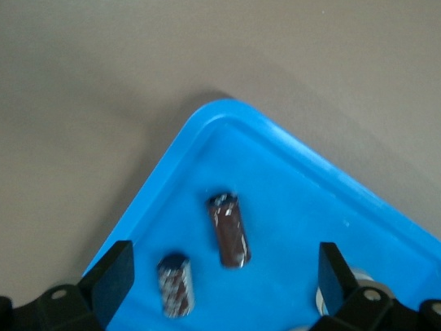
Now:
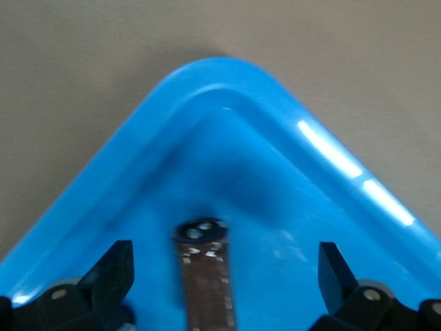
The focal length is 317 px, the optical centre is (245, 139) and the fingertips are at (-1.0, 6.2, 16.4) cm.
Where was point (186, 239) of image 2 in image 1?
[214, 205]
